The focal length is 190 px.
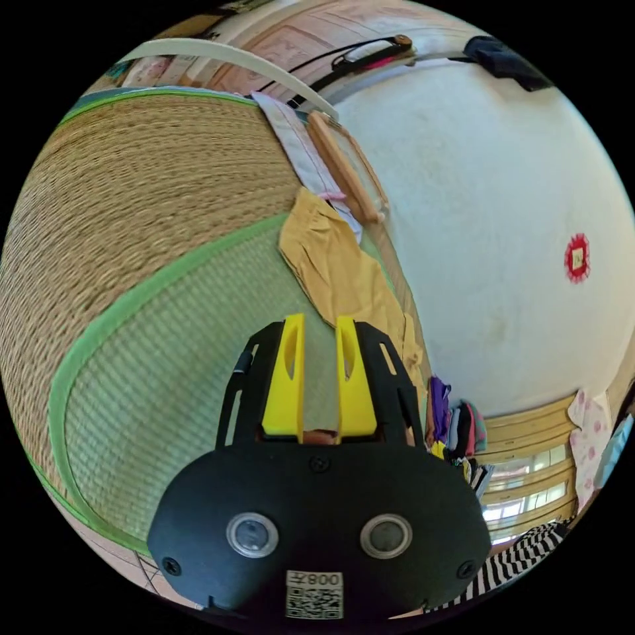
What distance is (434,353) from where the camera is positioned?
147.6 cm

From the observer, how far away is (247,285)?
0.793 feet

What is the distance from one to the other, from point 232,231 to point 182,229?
0.076 metres

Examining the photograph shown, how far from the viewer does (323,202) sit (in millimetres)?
434

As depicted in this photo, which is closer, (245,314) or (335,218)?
(245,314)

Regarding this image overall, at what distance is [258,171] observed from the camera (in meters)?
0.297

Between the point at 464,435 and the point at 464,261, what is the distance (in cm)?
162.1

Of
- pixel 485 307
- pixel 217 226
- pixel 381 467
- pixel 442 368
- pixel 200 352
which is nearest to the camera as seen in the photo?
pixel 381 467

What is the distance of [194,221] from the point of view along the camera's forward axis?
18.6 centimetres

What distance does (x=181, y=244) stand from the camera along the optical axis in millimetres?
172

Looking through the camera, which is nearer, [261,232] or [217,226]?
[217,226]

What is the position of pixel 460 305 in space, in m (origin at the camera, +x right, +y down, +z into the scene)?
(0.998, -0.127, 1.110)

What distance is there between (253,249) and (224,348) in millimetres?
157

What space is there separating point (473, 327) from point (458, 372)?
61.3 centimetres

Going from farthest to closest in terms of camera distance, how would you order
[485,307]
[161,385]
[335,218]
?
1. [485,307]
2. [335,218]
3. [161,385]

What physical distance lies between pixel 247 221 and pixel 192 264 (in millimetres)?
128

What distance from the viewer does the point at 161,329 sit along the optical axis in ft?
0.471

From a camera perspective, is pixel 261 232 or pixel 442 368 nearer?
pixel 261 232

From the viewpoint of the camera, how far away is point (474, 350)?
1.278 metres

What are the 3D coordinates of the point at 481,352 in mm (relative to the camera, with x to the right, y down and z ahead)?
(1417, 259, 1261)

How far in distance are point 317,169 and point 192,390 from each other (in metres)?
0.620

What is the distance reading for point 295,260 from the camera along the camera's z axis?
0.326 meters

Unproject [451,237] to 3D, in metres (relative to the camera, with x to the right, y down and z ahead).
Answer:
(0.794, -0.519, 0.895)
